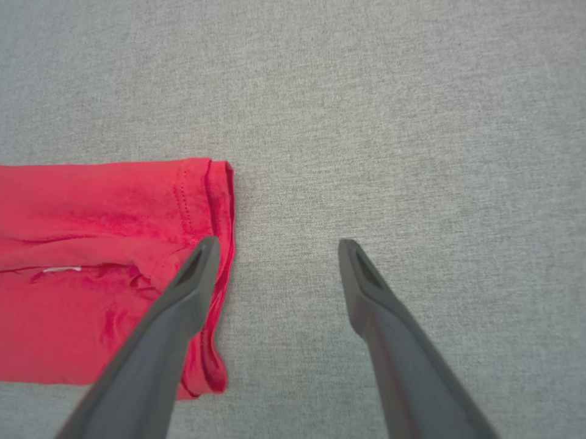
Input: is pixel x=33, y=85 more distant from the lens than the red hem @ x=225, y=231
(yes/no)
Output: yes
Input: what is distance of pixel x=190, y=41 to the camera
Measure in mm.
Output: about 198 millimetres
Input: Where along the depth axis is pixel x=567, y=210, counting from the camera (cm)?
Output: about 15.2 centimetres
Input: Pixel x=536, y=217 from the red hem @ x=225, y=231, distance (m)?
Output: about 0.155 metres
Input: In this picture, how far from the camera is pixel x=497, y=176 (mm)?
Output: about 158 millimetres
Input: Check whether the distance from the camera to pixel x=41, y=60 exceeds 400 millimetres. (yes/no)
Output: no
